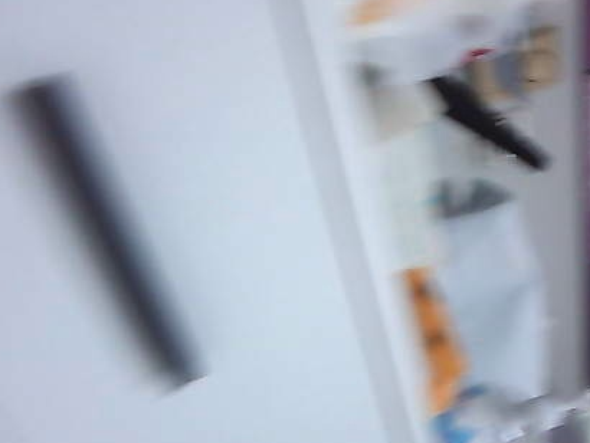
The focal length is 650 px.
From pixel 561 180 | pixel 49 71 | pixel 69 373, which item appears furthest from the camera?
pixel 561 180

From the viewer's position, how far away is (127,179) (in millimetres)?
284

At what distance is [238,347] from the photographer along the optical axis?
0.33 m

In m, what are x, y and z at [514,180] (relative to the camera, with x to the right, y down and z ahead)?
(0.383, -0.073, 1.120)

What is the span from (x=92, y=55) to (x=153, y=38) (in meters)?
0.02

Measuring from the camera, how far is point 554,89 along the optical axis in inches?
41.68

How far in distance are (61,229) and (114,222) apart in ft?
0.09

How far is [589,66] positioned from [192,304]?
0.94 m

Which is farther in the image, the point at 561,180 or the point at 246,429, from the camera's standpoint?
the point at 561,180

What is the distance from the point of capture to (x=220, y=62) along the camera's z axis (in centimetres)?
26.7

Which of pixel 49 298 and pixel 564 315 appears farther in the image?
pixel 564 315

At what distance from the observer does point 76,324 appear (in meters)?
0.31

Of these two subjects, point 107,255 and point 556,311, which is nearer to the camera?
point 107,255

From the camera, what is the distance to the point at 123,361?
1.073 feet

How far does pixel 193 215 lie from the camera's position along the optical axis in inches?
11.62

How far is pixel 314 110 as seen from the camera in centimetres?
28.0

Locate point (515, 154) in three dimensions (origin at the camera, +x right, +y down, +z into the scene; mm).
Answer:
(201, -61, 585)

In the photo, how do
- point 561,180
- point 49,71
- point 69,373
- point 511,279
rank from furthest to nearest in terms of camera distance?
point 561,180 > point 511,279 > point 69,373 > point 49,71

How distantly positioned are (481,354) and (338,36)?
0.56 metres

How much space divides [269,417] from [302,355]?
0.148 feet

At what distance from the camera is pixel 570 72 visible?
104.7 cm

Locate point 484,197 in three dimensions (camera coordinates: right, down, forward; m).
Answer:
(0.213, -0.027, 0.725)

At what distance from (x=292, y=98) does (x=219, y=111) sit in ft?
0.10
